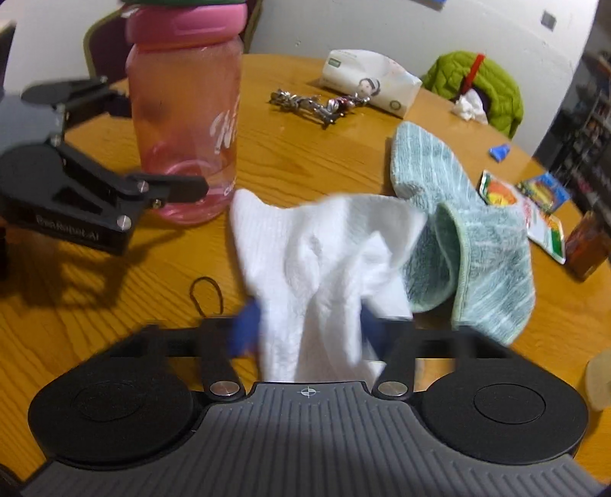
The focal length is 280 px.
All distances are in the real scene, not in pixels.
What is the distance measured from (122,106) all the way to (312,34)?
161.9 centimetres

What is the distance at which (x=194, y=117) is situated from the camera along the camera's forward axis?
5.79 inches

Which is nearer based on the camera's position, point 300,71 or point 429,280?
point 429,280

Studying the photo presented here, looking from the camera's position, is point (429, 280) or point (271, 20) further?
point (271, 20)

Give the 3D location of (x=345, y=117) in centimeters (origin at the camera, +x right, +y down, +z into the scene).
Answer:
(4.7, -19.0, 37.9)

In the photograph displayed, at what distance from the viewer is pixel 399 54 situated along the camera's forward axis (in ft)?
4.089

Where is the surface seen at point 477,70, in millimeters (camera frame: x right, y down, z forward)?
(795, -865, 1011)

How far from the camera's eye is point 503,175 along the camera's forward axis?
392 millimetres

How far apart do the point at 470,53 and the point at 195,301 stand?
155.9cm

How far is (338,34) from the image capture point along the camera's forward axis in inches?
50.17

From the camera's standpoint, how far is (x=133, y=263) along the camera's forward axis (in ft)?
0.571

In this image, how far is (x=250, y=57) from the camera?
0.543m

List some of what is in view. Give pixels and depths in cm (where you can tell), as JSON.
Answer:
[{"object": "white tissue pack", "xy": [367, 82], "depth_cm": 41.0}, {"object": "white ribbed cloth", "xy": [325, 252]}, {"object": "bottle", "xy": [187, 115], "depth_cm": 14.4}, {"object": "pale blue-green striped towel", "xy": [458, 229], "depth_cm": 17.5}]

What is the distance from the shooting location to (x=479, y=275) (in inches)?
7.27

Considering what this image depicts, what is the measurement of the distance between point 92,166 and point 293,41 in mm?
1739

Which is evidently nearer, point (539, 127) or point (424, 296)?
point (424, 296)

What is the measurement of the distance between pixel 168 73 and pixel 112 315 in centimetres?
14.9

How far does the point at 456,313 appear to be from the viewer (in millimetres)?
175
